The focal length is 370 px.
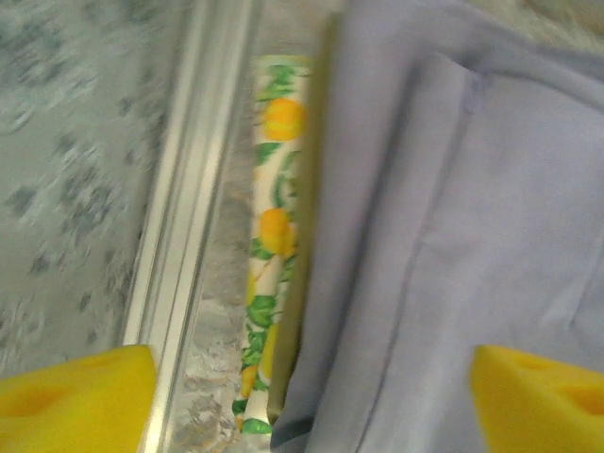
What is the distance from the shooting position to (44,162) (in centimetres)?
15.0

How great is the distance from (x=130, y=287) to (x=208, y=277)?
6.4 centimetres

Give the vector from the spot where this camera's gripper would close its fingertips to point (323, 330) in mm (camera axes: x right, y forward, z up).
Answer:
(5, 58, -7)

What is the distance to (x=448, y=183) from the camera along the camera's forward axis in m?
0.15

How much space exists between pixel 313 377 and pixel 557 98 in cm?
16.0

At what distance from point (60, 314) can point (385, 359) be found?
15.9 cm

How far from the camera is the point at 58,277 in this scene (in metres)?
0.17

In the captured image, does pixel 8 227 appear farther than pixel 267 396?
No

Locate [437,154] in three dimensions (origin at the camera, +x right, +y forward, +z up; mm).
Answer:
(53, 148, 29)

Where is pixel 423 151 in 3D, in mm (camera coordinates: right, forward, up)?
(47, 148, 30)

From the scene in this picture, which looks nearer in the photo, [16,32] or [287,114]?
[16,32]

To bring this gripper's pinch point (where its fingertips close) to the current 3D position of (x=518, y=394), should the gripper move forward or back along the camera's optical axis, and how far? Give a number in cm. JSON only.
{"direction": "back", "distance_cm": 2.0}

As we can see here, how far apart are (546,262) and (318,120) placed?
0.12 m

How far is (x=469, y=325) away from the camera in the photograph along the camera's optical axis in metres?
0.16

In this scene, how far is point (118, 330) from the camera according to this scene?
0.824 ft

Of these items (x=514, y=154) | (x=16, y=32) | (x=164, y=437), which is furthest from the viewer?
(x=164, y=437)

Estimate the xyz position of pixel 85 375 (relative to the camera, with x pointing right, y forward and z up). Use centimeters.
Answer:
(-4.4, 7.3, -3.0)

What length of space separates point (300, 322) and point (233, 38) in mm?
177

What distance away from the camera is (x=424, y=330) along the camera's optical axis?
148 millimetres

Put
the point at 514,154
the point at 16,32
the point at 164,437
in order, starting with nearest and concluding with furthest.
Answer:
the point at 16,32, the point at 514,154, the point at 164,437

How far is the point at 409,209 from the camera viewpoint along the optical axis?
5.76 inches

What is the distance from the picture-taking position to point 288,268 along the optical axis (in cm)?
17.2

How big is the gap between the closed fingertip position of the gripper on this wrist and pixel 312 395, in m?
0.07

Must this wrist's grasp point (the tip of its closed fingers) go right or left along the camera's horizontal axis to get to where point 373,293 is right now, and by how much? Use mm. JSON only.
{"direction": "right", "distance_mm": 24}

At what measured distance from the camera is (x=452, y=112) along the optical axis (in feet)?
0.49

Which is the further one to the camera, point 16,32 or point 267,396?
point 267,396

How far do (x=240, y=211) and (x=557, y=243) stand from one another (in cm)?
16.6
